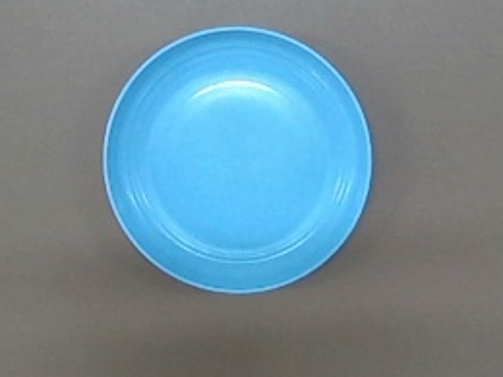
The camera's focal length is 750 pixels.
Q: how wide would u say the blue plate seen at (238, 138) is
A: 20 cm
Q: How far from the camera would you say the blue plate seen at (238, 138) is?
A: 57 cm
